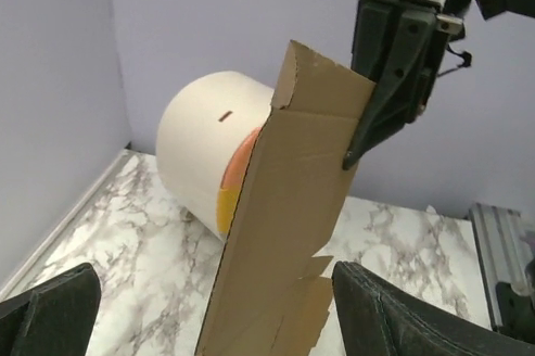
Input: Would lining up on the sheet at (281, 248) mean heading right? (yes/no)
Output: yes
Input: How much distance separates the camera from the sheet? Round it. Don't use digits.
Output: eleven inches
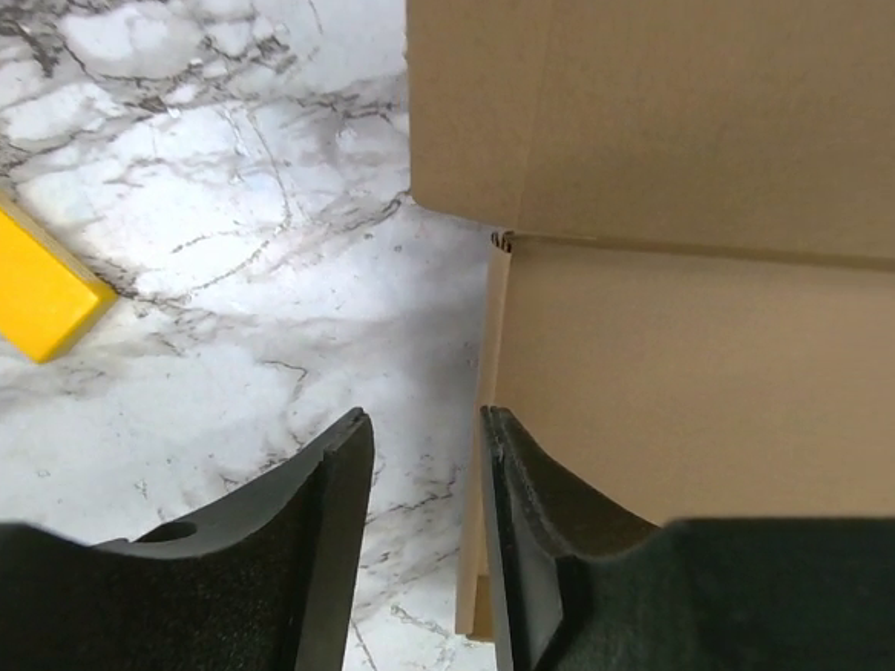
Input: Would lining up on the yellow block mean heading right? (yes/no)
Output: no
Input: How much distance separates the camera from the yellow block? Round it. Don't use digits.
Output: seven inches
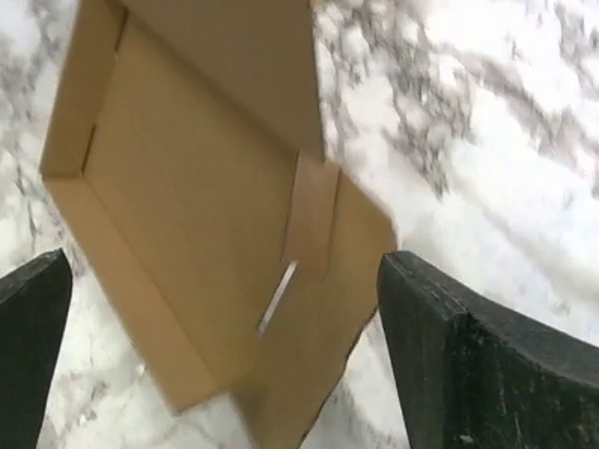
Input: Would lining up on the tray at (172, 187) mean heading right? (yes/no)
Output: no
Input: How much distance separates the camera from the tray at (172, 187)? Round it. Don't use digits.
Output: thirteen inches
